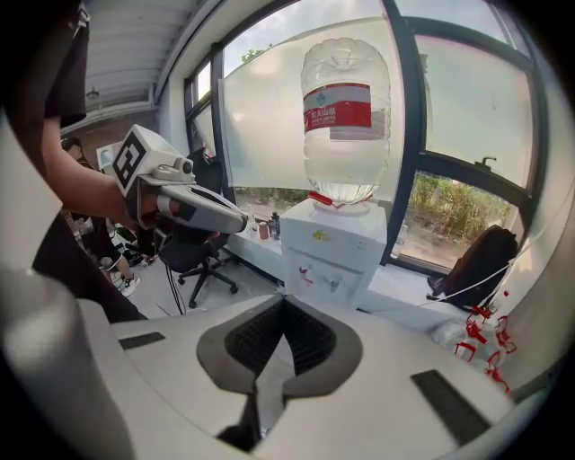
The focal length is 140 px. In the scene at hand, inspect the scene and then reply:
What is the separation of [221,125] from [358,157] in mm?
1680

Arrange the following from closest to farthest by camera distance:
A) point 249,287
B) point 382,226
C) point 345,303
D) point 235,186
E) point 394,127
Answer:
point 382,226
point 345,303
point 394,127
point 249,287
point 235,186

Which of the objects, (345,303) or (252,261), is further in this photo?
(252,261)

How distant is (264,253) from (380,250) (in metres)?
0.963

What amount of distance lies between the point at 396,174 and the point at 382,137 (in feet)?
1.741

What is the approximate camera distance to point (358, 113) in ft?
0.718

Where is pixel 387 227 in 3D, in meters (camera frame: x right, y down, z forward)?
(0.590, -0.002, 0.698)

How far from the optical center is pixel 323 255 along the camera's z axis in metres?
0.373

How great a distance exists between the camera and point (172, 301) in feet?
3.159

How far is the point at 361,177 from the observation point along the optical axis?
0.987 ft

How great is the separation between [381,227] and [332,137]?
0.844 feet

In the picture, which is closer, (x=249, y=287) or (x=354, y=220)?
(x=354, y=220)

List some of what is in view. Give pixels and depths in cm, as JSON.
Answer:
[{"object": "taps", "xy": [335, 283], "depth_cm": 37.6}]

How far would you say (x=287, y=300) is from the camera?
0.099m

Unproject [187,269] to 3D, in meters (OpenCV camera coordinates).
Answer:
(-0.685, 0.286, 0.779)

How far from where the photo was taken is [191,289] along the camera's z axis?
1.096 m

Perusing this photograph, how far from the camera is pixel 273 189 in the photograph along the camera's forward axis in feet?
4.256

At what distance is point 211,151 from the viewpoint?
159.1cm
